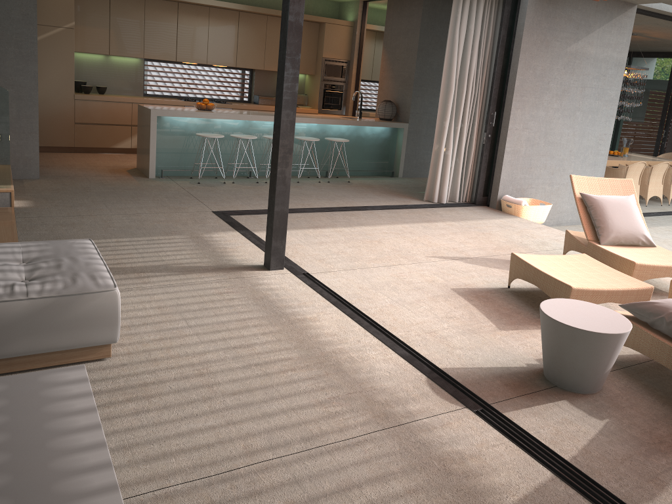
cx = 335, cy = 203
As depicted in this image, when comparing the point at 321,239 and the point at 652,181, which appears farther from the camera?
the point at 652,181

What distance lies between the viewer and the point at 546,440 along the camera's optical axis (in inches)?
105

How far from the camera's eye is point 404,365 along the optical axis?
321 centimetres

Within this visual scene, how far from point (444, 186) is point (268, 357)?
16.7ft

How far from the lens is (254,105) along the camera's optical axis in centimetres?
1026

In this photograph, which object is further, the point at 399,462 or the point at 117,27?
the point at 117,27

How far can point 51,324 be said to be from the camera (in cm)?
274

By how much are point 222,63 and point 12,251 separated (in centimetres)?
728

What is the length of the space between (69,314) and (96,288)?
164 mm

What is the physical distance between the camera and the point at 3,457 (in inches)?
72.2

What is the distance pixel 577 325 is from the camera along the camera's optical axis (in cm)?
303

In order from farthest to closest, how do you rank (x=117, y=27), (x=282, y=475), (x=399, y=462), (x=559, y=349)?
(x=117, y=27) > (x=559, y=349) > (x=399, y=462) > (x=282, y=475)

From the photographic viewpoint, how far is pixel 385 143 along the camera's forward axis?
956 centimetres

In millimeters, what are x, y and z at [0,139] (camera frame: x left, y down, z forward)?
(3192, -609, 5525)

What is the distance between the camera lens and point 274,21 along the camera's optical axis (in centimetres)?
1032

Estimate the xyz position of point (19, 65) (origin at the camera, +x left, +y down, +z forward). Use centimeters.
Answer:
(360, -157, 660)

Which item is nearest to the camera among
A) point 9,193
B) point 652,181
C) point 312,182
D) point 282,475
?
point 282,475

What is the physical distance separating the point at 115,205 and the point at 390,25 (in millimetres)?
5850

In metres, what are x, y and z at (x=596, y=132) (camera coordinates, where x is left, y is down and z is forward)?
(-3.85, -1.05, 8.55)

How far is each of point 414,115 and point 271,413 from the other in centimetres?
744

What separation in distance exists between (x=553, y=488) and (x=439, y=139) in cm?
574

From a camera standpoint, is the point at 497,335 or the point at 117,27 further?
the point at 117,27

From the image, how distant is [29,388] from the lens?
7.28ft
